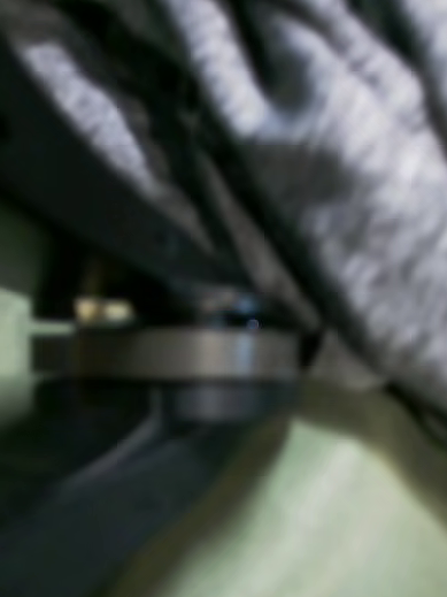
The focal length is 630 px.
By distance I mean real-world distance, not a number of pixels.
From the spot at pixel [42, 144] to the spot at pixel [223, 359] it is 4.1 centimeters.
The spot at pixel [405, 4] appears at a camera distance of 13.4 centimeters.
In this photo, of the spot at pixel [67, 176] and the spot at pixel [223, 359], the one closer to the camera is the spot at pixel [67, 176].
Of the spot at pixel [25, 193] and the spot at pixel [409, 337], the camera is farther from the spot at pixel [409, 337].
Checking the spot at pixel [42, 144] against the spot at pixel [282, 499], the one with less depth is the spot at pixel [42, 144].
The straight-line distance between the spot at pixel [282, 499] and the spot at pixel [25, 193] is 6.6 centimeters.
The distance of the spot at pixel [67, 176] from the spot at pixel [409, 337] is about 6.6 centimeters.
